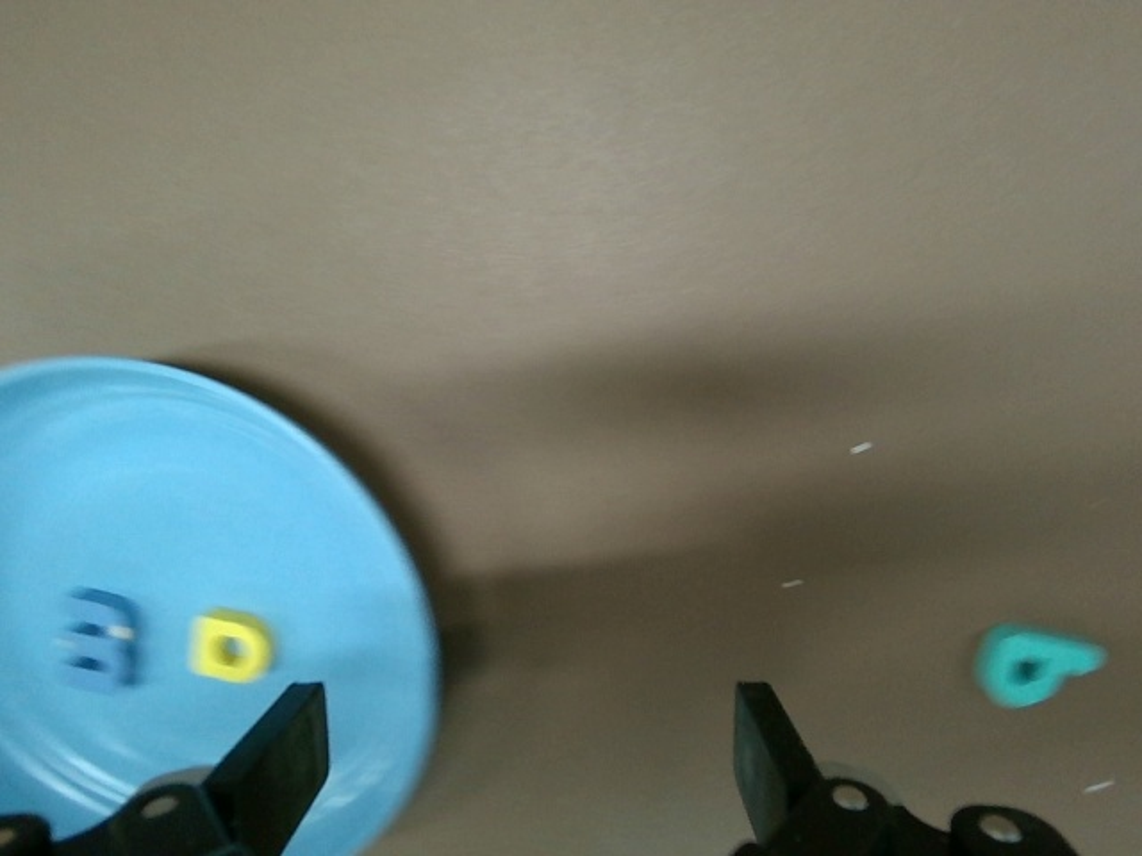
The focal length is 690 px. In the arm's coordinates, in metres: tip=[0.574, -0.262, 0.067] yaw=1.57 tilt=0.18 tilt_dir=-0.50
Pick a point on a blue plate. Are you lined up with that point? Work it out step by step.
Blue plate: at (161, 491)
Where the gripper would land: (564, 566)
Gap right in the picture ≈ -0.137 m
Gap up in the picture ≈ 0.028 m
Picture right, in the arm's axes = (cos(yaw), sin(yaw)) = (cos(1.57), sin(1.57)) = (0.001, 1.000)
Picture up, in the arm's axes = (-sin(yaw), cos(yaw)) = (-1.000, 0.001)
Move = gap right * picture right + gap up * picture up = -0.137 * (0.001, 1.000) + 0.028 * (-1.000, 0.001) = (-0.028, -0.137) m
New position = tip + move = (0.574, -0.262) + (-0.028, -0.137) = (0.546, -0.399) m
Length of the move = sqrt((-0.028)^2 + (-0.137)^2) = 0.140 m
Lined up (within 0.02 m)? 0.140 >= 0.02, so no
